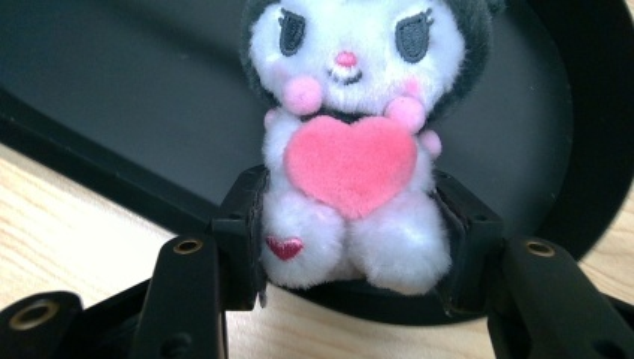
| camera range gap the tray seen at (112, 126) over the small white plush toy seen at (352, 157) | 6.4 cm |
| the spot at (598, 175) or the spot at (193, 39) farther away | the spot at (193, 39) |
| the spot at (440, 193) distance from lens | 8.6 cm |
